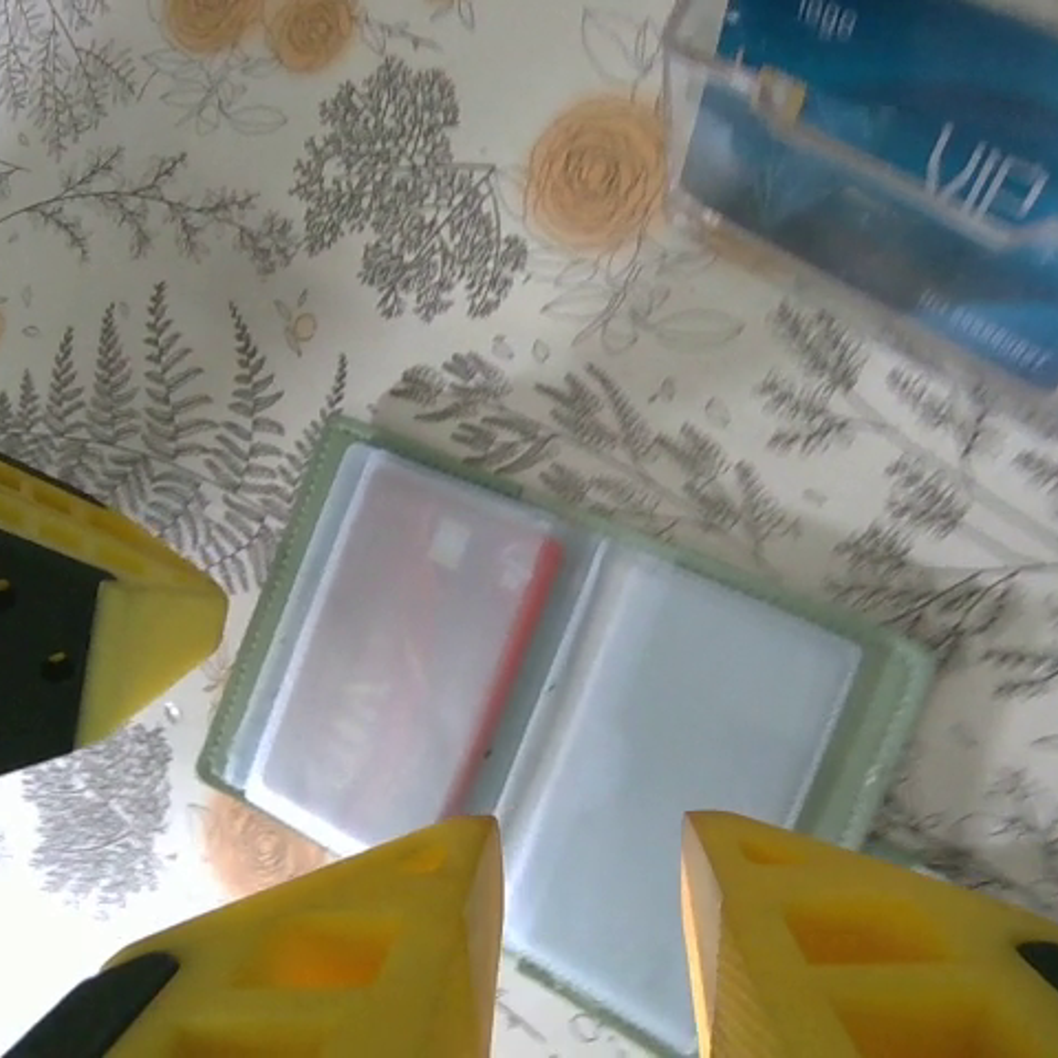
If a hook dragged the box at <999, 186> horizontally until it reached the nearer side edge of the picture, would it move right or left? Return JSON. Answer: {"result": "right"}
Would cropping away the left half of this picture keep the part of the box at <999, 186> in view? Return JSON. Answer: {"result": "yes"}
